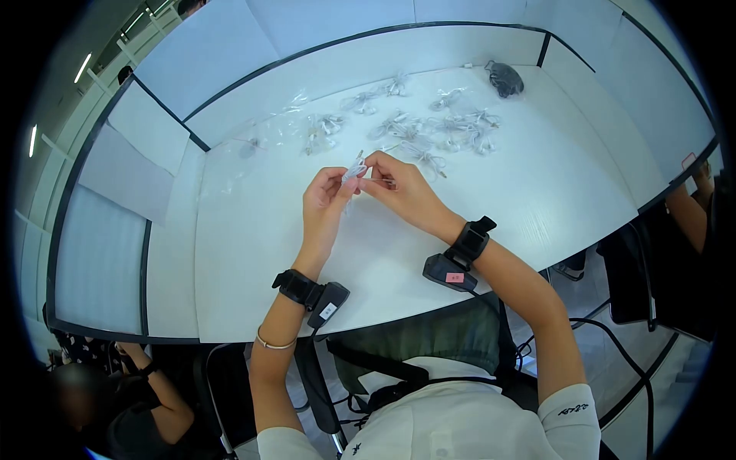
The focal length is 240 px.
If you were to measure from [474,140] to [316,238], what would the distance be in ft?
1.024

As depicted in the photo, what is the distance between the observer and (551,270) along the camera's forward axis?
760mm

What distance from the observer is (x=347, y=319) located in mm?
319

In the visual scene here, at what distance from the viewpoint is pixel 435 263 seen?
0.273 metres

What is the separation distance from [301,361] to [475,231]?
344 mm

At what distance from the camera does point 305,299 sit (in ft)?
0.931

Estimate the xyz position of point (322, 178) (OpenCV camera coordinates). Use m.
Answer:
(-0.064, -0.064, 0.295)

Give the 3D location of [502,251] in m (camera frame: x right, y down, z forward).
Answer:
(0.161, 0.029, 0.259)

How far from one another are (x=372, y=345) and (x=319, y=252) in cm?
25.0

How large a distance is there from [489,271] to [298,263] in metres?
0.239

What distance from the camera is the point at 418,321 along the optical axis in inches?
16.26

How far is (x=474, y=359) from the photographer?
1.143 ft

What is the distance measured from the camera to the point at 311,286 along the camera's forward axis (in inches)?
11.31

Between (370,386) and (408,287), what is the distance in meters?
0.223

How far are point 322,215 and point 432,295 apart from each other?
182mm

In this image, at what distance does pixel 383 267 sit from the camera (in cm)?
33.3

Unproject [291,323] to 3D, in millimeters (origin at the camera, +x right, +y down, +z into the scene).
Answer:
(-107, 125, 280)

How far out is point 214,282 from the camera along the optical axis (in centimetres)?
38.7
